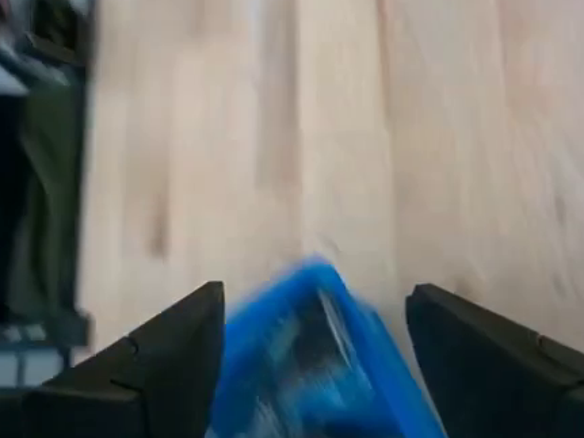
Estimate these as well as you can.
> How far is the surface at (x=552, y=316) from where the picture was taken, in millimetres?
About 159mm from the camera.
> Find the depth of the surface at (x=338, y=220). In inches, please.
Looks like 8.3in.
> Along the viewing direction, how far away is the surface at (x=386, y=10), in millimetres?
Roughly 215mm from the viewpoint.
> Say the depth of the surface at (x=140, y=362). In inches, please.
Roughly 2.6in.
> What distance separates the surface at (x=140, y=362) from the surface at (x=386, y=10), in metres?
The distance is about 0.204m.
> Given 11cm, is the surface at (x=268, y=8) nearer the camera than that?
No.
